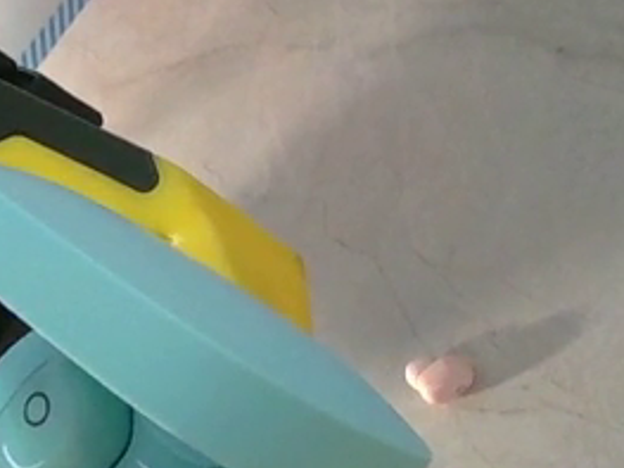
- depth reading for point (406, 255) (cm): 42.1
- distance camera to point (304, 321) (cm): 13.7
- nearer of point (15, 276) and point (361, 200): point (15, 276)
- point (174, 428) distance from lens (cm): 7.5
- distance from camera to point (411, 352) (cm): 39.9
